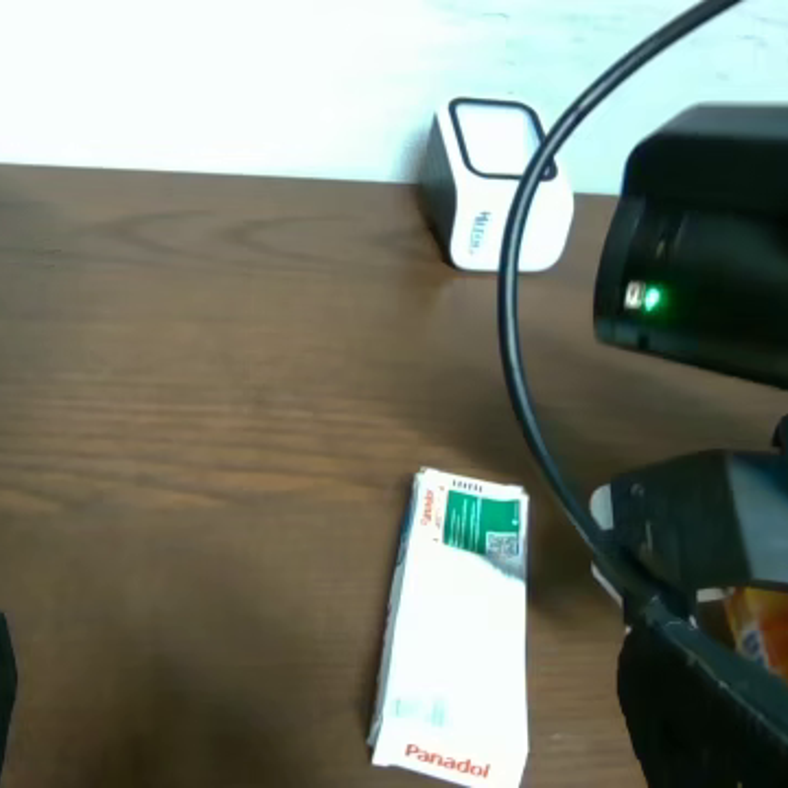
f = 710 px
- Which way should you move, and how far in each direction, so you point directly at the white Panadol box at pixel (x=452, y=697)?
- 4.9 cm to the right and 13.8 cm down, roughly.
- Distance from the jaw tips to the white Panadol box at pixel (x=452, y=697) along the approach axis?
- 11.1 cm in the pointing direction.
